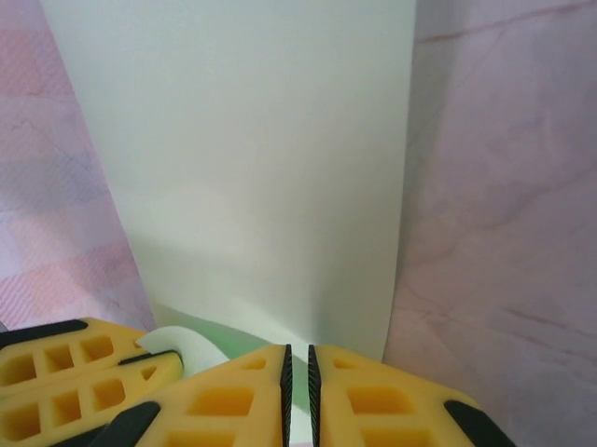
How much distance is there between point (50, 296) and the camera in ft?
0.822

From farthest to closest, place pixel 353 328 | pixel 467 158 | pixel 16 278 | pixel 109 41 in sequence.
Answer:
1. pixel 16 278
2. pixel 109 41
3. pixel 353 328
4. pixel 467 158

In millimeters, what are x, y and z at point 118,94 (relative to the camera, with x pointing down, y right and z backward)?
(-44, -59, -123)

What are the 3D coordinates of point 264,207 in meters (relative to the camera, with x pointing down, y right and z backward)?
(-0.005, -0.008, -0.095)

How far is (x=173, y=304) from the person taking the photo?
0.459 feet

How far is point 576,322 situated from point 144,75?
0.404 ft

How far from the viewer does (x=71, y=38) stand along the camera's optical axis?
0.430 ft

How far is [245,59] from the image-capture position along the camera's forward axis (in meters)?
0.085

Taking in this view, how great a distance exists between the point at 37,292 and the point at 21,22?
0.195 metres

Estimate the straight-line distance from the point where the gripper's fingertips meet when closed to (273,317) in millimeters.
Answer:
17

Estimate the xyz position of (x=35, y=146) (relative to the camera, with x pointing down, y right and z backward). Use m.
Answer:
(-0.040, -0.131, -0.184)

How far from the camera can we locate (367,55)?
0.068 m

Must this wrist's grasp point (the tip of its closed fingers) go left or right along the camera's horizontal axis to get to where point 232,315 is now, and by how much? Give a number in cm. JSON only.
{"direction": "left", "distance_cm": 2.1}

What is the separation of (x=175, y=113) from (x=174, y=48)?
0.68 inches

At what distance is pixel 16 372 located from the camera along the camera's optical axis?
0.123 meters

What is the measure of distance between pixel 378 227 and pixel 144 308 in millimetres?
126

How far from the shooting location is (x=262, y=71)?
0.083 m

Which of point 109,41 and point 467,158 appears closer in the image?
point 467,158

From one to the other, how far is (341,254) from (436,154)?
0.030m

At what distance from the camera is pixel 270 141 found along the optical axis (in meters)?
0.087

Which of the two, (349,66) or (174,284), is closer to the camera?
(349,66)

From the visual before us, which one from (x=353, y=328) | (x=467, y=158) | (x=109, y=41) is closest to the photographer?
(x=467, y=158)

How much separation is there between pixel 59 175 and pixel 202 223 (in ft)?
0.359

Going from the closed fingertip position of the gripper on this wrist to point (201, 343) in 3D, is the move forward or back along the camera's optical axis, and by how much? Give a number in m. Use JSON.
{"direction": "forward", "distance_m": 0.039}

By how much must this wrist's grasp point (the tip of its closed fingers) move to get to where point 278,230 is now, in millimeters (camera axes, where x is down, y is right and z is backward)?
(-34, -5, -1)

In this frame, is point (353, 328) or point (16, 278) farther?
point (16, 278)

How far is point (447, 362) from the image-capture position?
0.253ft
